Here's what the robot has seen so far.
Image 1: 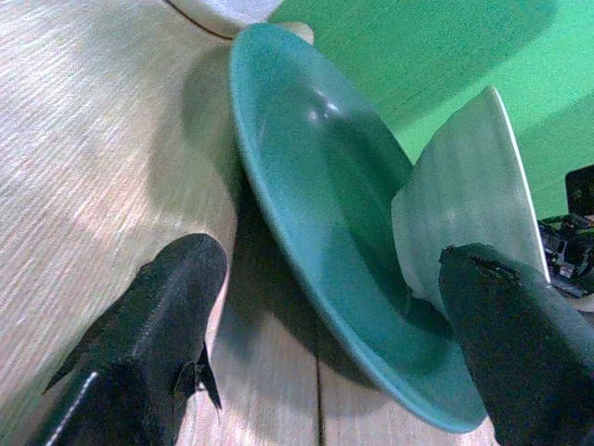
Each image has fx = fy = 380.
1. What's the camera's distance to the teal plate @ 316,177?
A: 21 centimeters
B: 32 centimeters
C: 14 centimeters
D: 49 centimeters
A: 21 centimeters
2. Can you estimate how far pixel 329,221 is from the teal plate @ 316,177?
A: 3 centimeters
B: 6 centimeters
A: 3 centimeters
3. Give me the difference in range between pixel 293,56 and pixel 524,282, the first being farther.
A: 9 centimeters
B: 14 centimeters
B: 14 centimeters
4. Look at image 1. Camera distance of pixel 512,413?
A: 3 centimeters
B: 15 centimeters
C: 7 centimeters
C: 7 centimeters
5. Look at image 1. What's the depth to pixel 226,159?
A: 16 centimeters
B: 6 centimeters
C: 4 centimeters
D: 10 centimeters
A: 16 centimeters
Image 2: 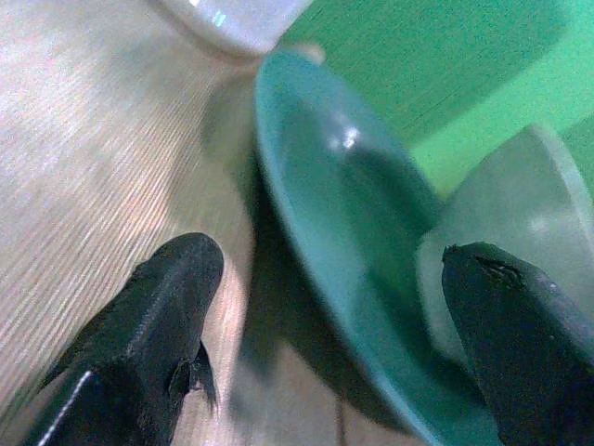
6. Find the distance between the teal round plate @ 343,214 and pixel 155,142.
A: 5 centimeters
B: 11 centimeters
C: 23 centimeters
B: 11 centimeters
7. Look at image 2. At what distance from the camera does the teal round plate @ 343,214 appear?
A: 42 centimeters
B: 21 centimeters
B: 21 centimeters
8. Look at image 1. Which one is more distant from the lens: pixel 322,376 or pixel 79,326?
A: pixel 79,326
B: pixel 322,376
B: pixel 322,376
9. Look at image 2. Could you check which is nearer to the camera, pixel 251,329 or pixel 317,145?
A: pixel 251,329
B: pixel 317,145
A: pixel 251,329
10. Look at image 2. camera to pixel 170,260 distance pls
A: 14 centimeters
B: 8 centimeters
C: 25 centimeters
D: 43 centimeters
B: 8 centimeters
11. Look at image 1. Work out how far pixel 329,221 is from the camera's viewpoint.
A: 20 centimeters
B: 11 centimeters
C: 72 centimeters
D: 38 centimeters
A: 20 centimeters
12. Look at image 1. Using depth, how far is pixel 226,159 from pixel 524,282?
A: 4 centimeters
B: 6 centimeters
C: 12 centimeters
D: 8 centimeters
C: 12 centimeters
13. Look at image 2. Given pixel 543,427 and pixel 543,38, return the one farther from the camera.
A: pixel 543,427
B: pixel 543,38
B: pixel 543,38
